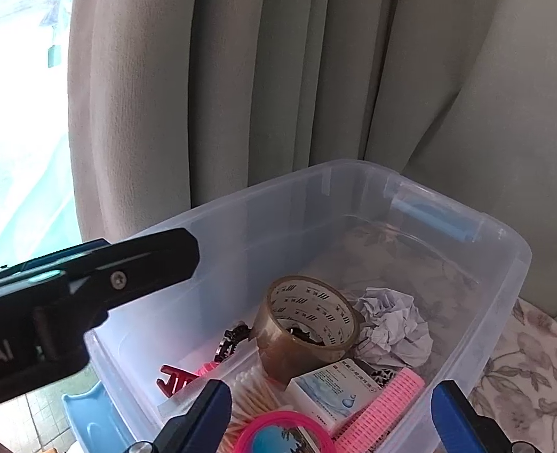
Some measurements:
### the depth at pixel column 310, row 312 in cm? Return JSON.
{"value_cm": 26.1}

### Which sits further from the lens, pixel column 423, row 365 or pixel column 408, row 160? Return JSON.
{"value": "pixel column 408, row 160"}

### Estimate depth: pixel column 326, row 351. Give it in cm. Return JSON.
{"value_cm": 23.1}

### hey which is further back, pixel column 394, row 57 or pixel column 533, row 93
Return JSON.
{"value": "pixel column 394, row 57"}

### Estimate the distance that separates pixel column 423, row 365 and pixel column 533, row 93. Give it in cm. Return JSON.
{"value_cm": 32.1}

### How far off is pixel column 279, row 168 from whoever took this picture in cm? Return JSON.
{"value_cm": 40.0}

